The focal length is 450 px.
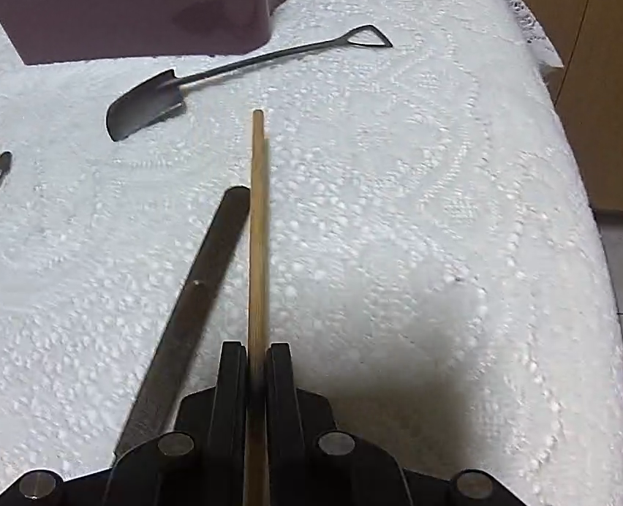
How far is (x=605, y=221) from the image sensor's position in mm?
747

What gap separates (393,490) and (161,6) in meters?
0.229

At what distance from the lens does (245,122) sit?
19.3cm

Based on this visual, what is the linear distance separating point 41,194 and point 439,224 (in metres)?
0.173

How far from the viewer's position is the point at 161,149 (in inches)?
7.40

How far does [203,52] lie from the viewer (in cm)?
22.2

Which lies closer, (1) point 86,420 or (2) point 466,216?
(1) point 86,420

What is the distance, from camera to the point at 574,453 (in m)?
0.114

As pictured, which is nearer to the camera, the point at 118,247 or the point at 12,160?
the point at 118,247

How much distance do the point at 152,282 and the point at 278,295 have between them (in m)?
0.046

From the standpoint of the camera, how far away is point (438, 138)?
182mm

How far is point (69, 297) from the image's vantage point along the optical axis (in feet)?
0.498

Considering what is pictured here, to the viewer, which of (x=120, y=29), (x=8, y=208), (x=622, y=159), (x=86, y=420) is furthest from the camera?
(x=622, y=159)

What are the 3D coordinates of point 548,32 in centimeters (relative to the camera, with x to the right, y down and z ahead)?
(26.6, -23.3, 39.9)

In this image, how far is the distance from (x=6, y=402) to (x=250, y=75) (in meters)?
0.184

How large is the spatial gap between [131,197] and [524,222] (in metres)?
0.157

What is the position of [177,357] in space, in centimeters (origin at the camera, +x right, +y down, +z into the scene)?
(-4.3, 3.4, 13.9)

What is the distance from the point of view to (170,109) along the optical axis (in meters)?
0.196

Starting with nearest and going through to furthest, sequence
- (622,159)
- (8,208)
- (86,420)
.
1. (86,420)
2. (8,208)
3. (622,159)

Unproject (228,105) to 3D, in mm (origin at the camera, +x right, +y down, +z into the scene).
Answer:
(-38, -69, 200)

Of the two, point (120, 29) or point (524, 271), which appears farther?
point (120, 29)

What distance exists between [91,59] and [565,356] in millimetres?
287

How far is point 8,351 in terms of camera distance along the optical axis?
0.141 meters
